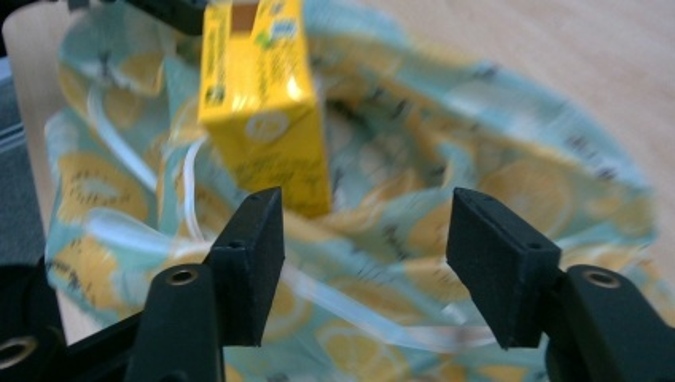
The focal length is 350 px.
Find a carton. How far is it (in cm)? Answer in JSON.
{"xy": [263, 102], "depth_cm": 12.4}
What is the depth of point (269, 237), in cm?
8.5
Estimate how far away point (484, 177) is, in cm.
19.3
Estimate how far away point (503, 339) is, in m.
0.075
